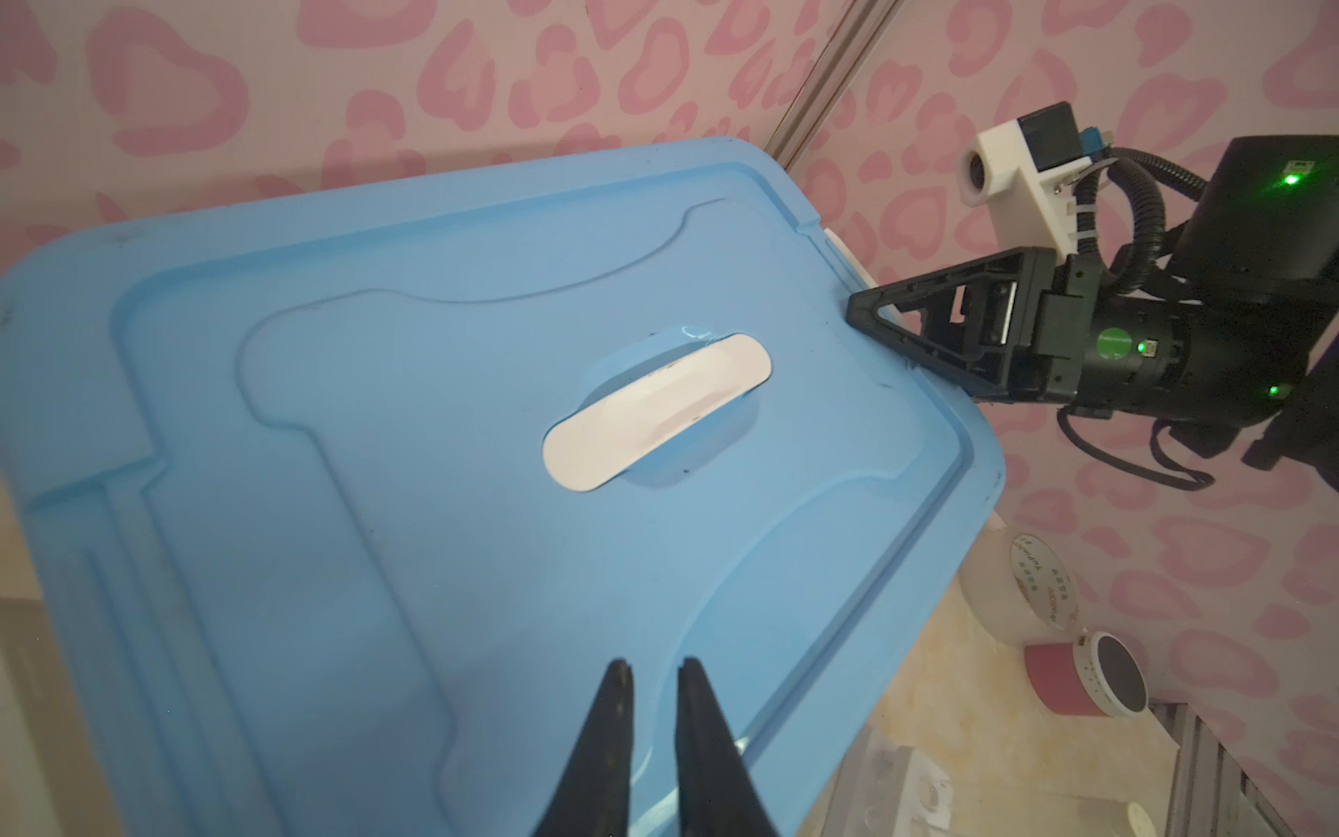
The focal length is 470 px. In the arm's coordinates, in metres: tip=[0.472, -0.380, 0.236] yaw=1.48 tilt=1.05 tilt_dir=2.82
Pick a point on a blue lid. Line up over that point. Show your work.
Blue lid: at (405, 405)
Where the gripper would land: (588, 696)
Gap right in the image ≈ -0.064 m
Gap up in the image ≈ 0.072 m
Image right, in the arm's axes = (cos(yaw), sin(yaw)) = (cos(1.48), sin(1.48)) = (0.091, 0.996)
Image up, in the arm's axes = (-sin(yaw), cos(yaw)) = (-0.996, 0.091)
Move = gap right × image right + gap up × image up = -0.064 × (0.091, 0.996) + 0.072 × (-0.996, 0.091) = (-0.078, -0.057) m
New position = tip + move = (0.472, -0.380) + (-0.078, -0.057) = (0.394, -0.437) m
Distance to move = √((-0.078)² + (-0.057)²) = 0.097 m
Lined up before the move (within 0.02 m)? 0.097 ≥ 0.02, so no
